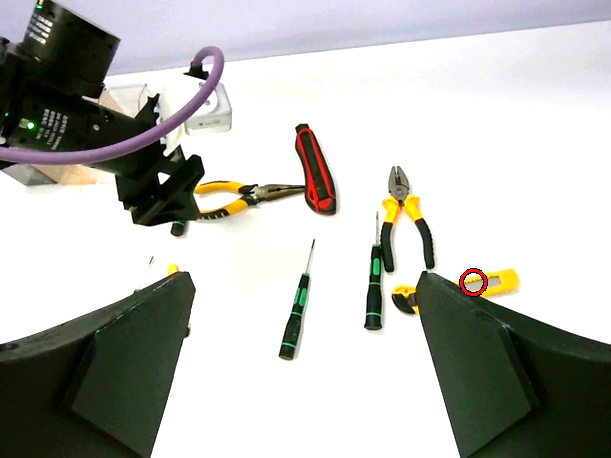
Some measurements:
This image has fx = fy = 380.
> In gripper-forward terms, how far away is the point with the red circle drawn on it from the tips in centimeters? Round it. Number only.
13
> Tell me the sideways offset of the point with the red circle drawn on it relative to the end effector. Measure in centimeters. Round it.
18 to the right
